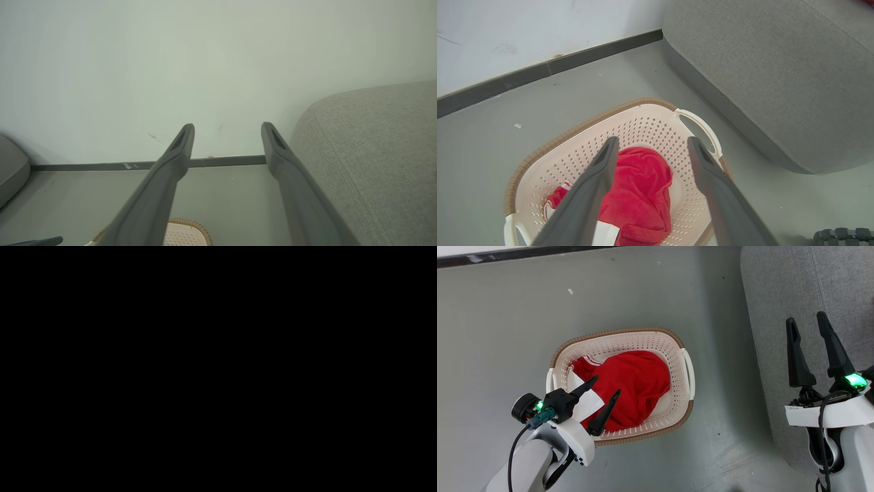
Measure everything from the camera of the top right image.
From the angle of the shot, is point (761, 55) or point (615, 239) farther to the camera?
point (761, 55)

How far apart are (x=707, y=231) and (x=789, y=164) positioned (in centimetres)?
30.1

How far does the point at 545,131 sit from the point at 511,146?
0.222 feet

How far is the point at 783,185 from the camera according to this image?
46.9 cm

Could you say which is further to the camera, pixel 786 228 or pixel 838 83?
pixel 786 228

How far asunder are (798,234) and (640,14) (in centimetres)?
72.9

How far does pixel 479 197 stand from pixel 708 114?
0.545 meters

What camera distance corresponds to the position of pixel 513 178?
20.2 cm

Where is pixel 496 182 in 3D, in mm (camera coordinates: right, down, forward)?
(-293, 110, 308)

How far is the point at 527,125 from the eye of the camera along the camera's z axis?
373 mm

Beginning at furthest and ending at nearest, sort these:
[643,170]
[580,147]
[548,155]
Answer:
[643,170] > [580,147] > [548,155]

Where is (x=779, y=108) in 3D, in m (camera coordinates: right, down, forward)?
(0.248, -0.029, 0.340)

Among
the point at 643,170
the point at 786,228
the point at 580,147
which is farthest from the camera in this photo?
the point at 786,228

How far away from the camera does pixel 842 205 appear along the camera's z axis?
47.9 cm

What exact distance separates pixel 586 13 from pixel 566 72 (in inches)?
6.37

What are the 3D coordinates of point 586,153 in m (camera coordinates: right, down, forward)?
(-0.119, 0.053, 0.301)

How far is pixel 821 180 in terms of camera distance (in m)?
0.507

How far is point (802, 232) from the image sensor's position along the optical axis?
41.6 cm

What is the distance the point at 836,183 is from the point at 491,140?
929mm

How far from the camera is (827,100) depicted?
0.912ft

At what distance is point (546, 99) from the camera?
1.361ft

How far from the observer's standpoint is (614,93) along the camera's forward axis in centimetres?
47.4
